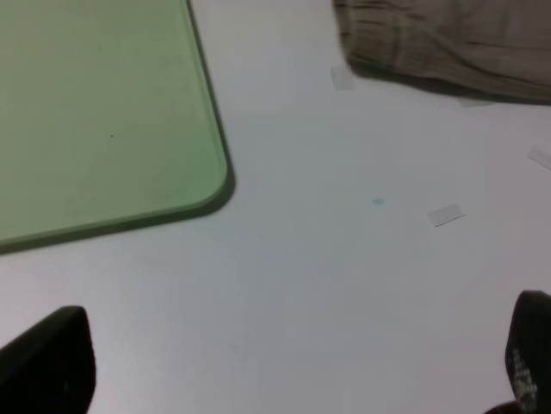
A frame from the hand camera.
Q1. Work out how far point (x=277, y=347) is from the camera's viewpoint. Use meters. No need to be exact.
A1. Roughly 0.34 meters from the viewpoint.

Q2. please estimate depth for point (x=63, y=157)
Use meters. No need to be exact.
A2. Estimated at 0.39 meters.

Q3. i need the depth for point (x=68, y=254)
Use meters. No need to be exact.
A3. I'd estimate 0.36 meters.

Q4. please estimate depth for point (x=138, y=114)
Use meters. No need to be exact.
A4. Close to 0.41 meters.

